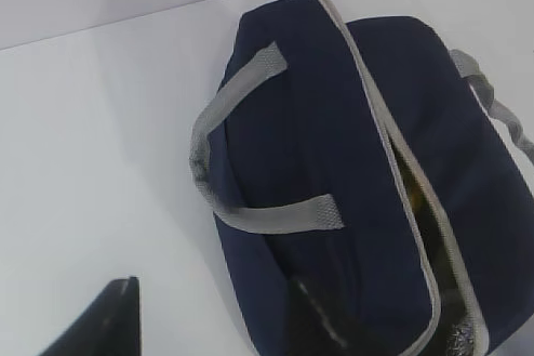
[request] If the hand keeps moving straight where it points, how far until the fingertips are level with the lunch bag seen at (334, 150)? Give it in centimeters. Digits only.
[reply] 15.4
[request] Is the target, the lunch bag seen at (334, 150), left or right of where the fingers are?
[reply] right
